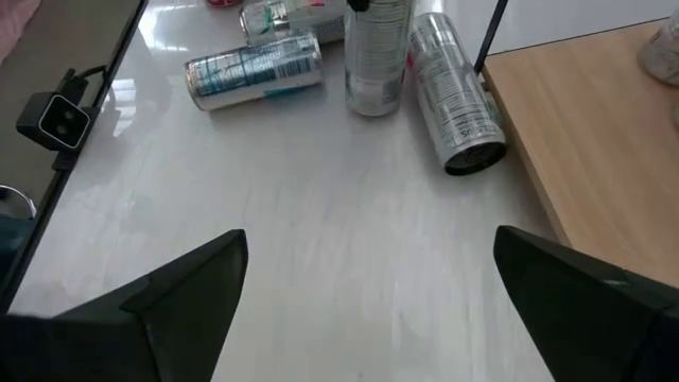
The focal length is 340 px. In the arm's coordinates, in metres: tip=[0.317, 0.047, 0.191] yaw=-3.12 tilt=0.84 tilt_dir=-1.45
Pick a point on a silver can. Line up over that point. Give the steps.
Silver can: at (378, 19)
Going straight down, the gripper lands at: (374, 321)
Offset right in the picture ~ 0.013 m
Offset up in the picture ~ 0.203 m
Picture right, in the arm's axes = (cos(yaw), sin(yaw)) = (cos(-3.12), sin(-3.12)) = (-1.000, -0.022)
Picture up, in the arm's axes = (-sin(yaw), cos(yaw)) = (0.022, -1.000)
Move = offset right * picture right + offset up * picture up = 0.013 * (-1.000, -0.022) + 0.203 * (0.022, -1.000) = (-0.009, -0.203) m
Target = tip + move = (0.317, 0.047) + (-0.009, -0.203) = (0.308, -0.156) m
Distance to move = sqrt((-0.009)**2 + (-0.203)**2) = 0.203 m
Lined up before the move (within 0.02 m)? 0.203 >= 0.02, so no
